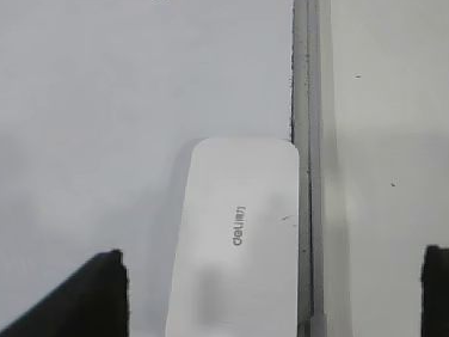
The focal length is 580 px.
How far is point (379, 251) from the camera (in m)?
0.33
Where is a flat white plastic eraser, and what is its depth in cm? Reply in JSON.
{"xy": [237, 255], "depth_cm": 28.5}
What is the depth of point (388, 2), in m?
0.46
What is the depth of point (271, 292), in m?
0.28
